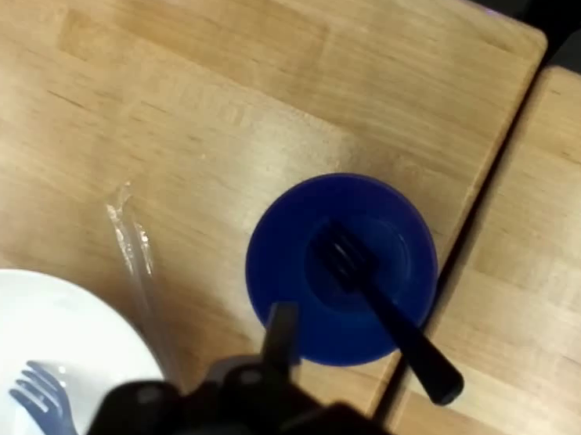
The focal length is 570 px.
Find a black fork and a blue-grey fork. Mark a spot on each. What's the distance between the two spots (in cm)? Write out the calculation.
Black fork: at (348, 260), depth: about 31.6 cm
Blue-grey fork: at (42, 397), depth: about 33.3 cm
Offset across the image: about 19.4 cm
Depth offset = 33.3 - 31.6 = 1.7 cm
Distance = sqrt(offset across the image^2 + depth offset^2) = sqrt(19.4^2 + 1.7^2) = 19.5 cm
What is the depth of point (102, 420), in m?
0.10
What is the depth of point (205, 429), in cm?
11.0
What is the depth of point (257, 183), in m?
0.34
